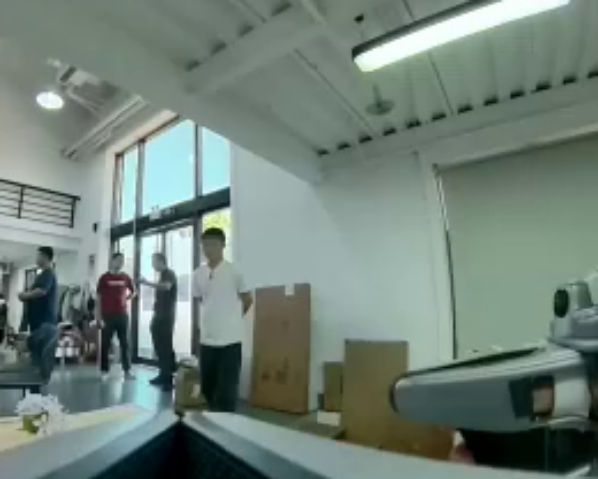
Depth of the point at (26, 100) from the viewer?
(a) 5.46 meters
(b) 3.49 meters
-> (a)
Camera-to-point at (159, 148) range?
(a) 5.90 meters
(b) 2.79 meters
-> (a)
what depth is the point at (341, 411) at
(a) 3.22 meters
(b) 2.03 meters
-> (a)
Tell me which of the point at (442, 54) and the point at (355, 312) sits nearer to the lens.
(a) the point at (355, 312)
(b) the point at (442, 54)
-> (b)
